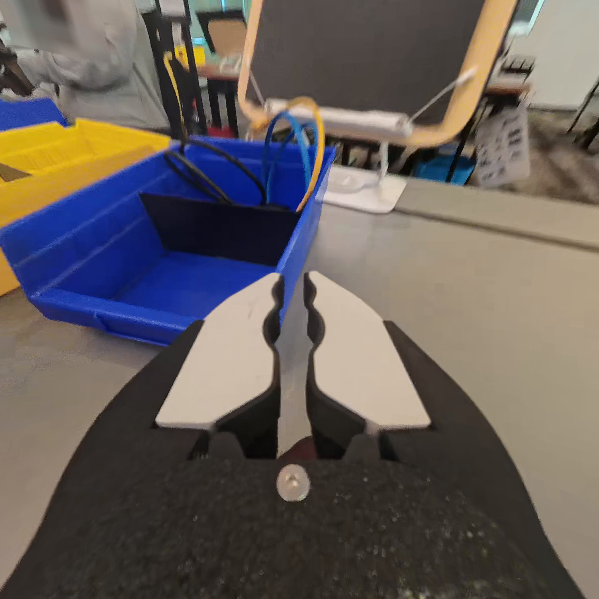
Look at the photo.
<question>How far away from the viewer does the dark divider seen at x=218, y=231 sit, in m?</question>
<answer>0.310 metres</answer>
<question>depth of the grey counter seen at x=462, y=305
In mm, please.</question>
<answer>296 millimetres</answer>
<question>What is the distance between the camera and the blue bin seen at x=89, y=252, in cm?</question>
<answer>25.8 centimetres</answer>
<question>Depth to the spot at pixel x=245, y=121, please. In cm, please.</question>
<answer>382.8 centimetres</answer>
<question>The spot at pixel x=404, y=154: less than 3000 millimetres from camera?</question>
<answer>yes</answer>
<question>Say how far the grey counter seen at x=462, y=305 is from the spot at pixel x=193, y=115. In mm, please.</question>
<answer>1517 millimetres</answer>
